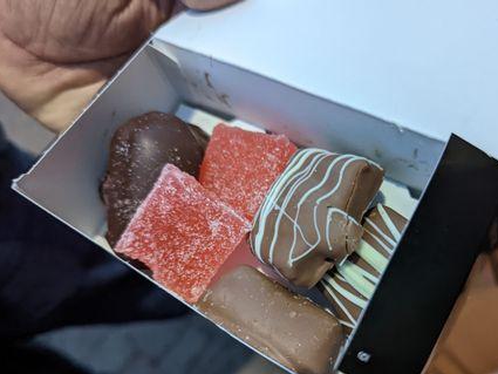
Operator: Okay, the chocolate with white drizzle @ (314,213) versus the surface at (470,362): which one's closer to the camera?
Robot: chocolate with white drizzle @ (314,213)
Operator: Report the depth value at the surface at (238,7). (Unit: millimeters)
Robot: 187
Operator: What is the distance between the camera and the red sugar-coated candy square @ (182,233)? (Unit: millimeters)
Robot: 188
Operator: what depth is the dark chocolate covered candy @ (275,321) at
(Unit: millimeters)
Robot: 176
